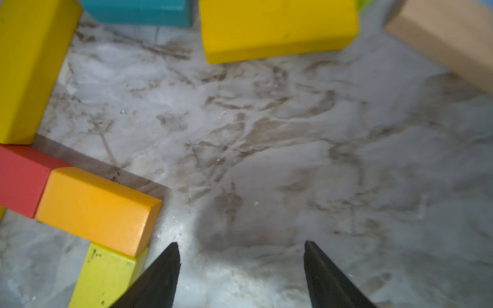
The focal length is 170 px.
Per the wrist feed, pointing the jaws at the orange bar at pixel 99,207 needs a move up.
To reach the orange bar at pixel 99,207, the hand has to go left.
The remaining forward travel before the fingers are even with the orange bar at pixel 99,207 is 0.012m.
